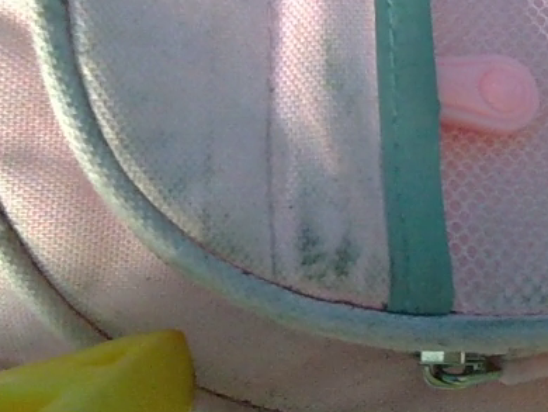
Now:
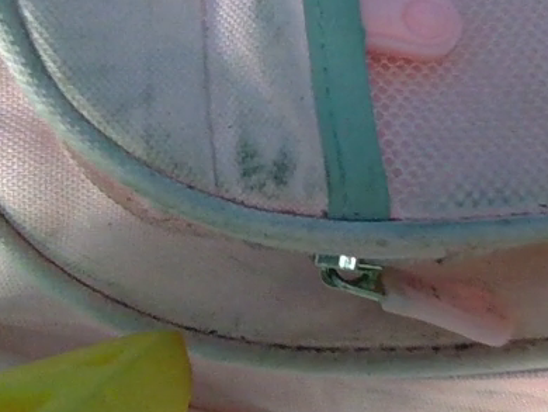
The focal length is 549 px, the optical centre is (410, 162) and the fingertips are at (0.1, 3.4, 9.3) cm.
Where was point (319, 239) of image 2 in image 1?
[378, 336]
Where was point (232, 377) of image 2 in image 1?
out of view
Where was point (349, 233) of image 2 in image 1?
[410, 331]
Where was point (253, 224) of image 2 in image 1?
[310, 317]
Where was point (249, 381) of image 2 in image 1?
out of view
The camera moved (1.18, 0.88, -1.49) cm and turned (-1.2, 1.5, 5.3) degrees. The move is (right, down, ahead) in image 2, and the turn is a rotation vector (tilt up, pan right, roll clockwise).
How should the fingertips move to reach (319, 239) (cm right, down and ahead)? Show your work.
In image 1: (378, 336)
Lens distortion: small
Without the rotation = (378, 336) rotated by (1.2, -1.5, -5.3) degrees = (379, 327)
Shift in y = 327 − 239 = 88 px
Pixels from centre = 327 − 162 = 165 px
Depth = (focal length × move down − pixels from centre × move ahead) ÷ shift = (549 × 0.88 − 165 × (-1.49)) ÷ 88 = (483.12 − (-245.85)) ÷ 88 = 728.97 ÷ 88 = 8.3 cm
Right of the camera = (x − centre x) × depth ÷ focal length = (319 − 410) × 8.3 ÷ 549 = -1.4 cm
Down from the camera = (y − centre y) × depth ÷ focal length = (239 − 162) × 8.3 ÷ 549 = 1.2 cm
Offset = (right, down, depth) − fingertips = (-1.4, 1.2, 8.3) − (0.1, 3.4, 9.3) = (-1.5, -2.2, -1.0) cm
Between the fingers? no
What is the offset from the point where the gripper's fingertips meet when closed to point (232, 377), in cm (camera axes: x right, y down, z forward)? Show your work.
In image 1: out of view, so can't triangulate
Estimated depth ≈ 11.2 cm
Right of the camera = (x − centre x) × depth ÷ focal length = (232 − 410) × 11.2 ÷ 549 = -3.6 cm
Down from the camera = (y − centre y) × depth ÷ focal length = (377 − 162) × 11.2 ÷ 549 = 4.4 cm
Offset = (right, down, depth) − fingertips = (-3.6, 4.4, 11.2) − (0.1, 3.4, 9.3) = (-3.7, 1.0, 1.9) cm
Between the fingers? maybe
